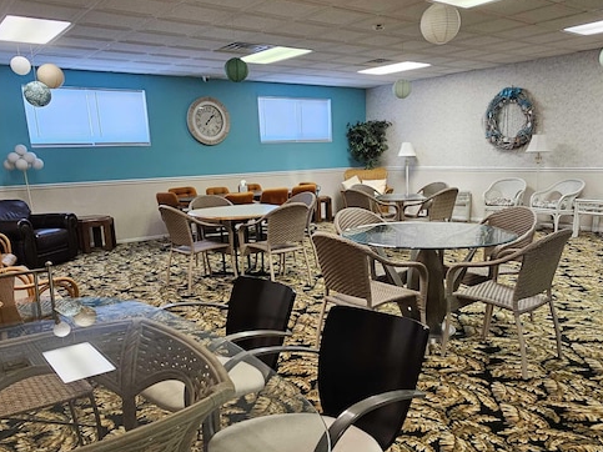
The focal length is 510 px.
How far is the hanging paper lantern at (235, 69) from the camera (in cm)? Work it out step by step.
Opposite edges: (236, 57), (236, 82)
Actual size ≈ 27.3 cm
Size in the image = 82 − 57 = 25 px
Depth = focal length × actual size ÷ size in the image = 510 × 27.3 ÷ 25 = 556.9 cm
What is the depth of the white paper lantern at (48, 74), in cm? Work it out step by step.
Opposite edges: (36, 75), (64, 75)
Actual size ≈ 29.6 cm
Size in the image = 64 − 36 = 28 px
Depth = focal length × actual size ÷ size in the image = 510 × 29.6 ÷ 28 = 539.1 cm
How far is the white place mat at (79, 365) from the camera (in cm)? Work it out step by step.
Opposite edges: (43, 353), (115, 369)
Actual size ≈ 26.7 cm
Size in the image = √((115 − 43)² + (369 − 353)²) = 74 px
Depth = focal length × actual size ÷ size in the image = 510 × 26.7 ÷ 74 = 184.0 cm
